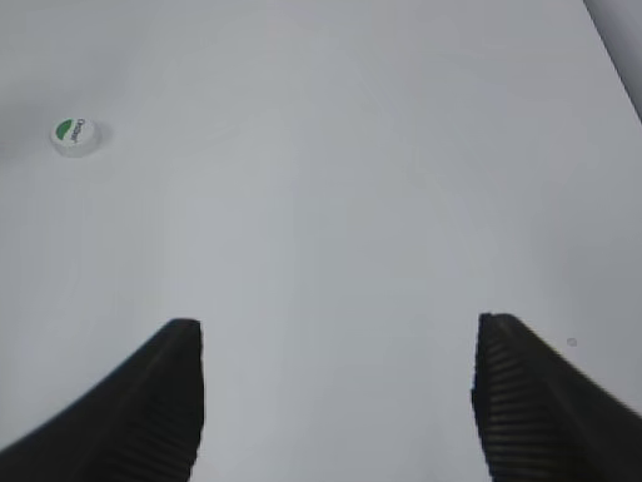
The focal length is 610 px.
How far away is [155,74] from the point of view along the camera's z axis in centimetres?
50.1

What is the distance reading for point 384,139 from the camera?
1.537 ft

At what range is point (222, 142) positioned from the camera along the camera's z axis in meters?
0.462

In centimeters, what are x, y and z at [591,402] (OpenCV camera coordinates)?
(3.8, 2.2, 8.5)

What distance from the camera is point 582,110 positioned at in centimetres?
49.3

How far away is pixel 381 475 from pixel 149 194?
24.0 centimetres

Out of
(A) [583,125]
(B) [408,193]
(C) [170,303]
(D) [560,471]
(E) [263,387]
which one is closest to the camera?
(D) [560,471]

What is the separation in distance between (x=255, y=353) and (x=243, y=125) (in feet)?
0.620

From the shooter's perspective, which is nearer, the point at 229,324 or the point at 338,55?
the point at 229,324

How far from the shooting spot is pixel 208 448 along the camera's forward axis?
0.333m

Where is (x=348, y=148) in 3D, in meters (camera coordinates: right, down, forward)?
(0.021, -0.070, 0.461)

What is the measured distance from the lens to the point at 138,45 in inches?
20.48

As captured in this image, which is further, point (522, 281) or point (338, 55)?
point (338, 55)

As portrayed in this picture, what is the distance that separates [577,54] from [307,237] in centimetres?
31.0

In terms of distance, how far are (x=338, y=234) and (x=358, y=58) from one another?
0.185 meters

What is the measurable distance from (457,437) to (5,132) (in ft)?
1.238

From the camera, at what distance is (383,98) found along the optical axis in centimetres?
49.5

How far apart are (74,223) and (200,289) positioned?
0.101 m

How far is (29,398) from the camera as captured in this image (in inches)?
13.65

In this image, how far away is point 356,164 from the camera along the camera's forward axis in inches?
17.82

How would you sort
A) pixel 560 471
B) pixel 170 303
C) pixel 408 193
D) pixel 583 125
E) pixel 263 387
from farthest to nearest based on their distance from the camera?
1. pixel 583 125
2. pixel 408 193
3. pixel 170 303
4. pixel 263 387
5. pixel 560 471

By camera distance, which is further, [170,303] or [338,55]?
[338,55]

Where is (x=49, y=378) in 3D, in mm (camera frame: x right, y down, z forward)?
(-151, 77, 354)
